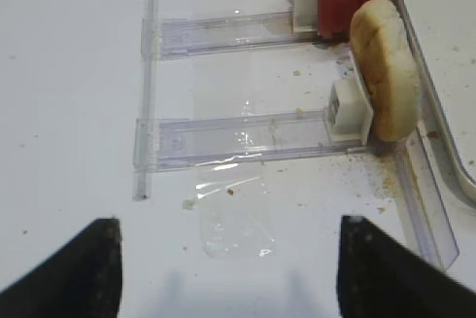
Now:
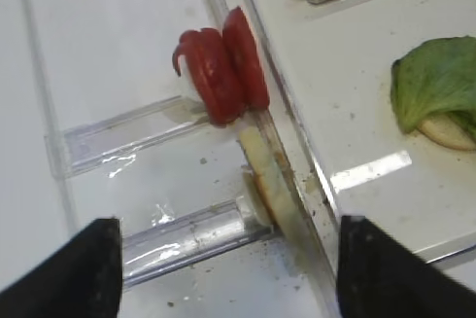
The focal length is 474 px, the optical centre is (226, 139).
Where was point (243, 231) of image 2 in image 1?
[328, 141]
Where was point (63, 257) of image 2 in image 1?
on the gripper
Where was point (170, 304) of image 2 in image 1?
[230, 192]
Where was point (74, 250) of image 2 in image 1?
on the gripper
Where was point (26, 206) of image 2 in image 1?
[106, 76]
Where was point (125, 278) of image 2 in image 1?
[188, 158]
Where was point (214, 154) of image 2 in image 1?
[309, 69]
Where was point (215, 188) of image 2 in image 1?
[305, 97]
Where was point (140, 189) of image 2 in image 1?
[225, 83]
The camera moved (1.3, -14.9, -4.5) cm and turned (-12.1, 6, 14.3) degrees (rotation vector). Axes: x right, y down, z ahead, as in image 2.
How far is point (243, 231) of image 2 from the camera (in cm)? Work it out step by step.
In image 1: (328, 141)
Lens distortion: small
With the camera's turn undone = (328, 141) rotated by (12.1, -6, -14.3) degrees = (264, 22)
Parallax in y = 22 - 231 = -209 px
Pixels from centre = 22 - 139 = -117 px
Depth = (focal length × move down - pixels from centre × move ahead) / parallax = (474 × (-14.9) - (-117) × (-4.5)) / (-209) = (-7062.6 - 526.5) / (-209) = -7589.1 / (-209) = 36.3 cm
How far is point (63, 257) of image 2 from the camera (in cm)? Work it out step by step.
In image 1: it moves with the camera, so can't triangulate
Depth by eye ≈ 9.5 cm
